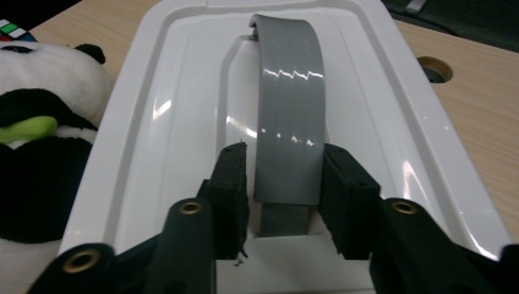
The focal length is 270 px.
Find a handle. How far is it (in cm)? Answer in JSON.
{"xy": [288, 109], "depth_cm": 9.9}
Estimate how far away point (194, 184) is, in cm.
14.6
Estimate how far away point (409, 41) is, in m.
0.36
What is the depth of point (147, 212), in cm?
13.2
